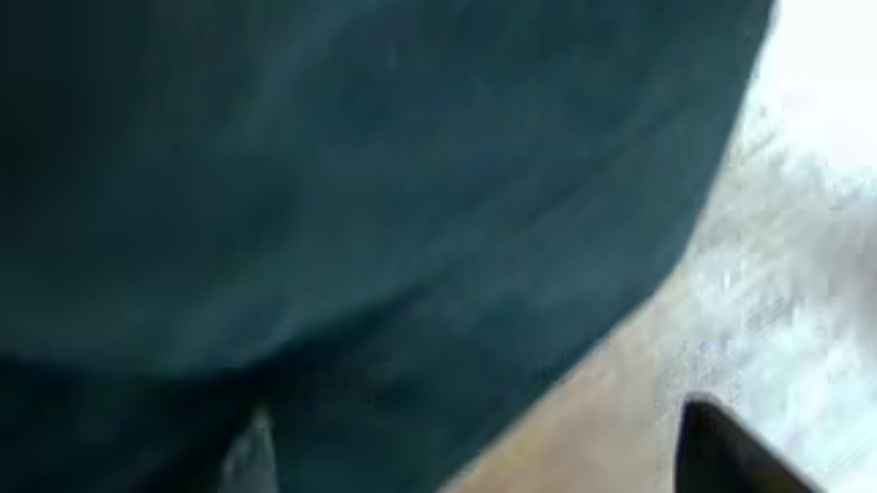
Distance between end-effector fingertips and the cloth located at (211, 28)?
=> roughly 62 mm
